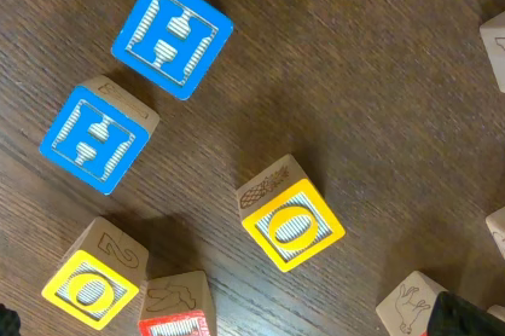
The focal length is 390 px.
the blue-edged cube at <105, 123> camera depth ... 13.6 centimetres
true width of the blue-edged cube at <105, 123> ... 3.0 centimetres
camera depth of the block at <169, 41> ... 12.6 centimetres
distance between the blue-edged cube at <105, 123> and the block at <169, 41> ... 3.5 centimetres
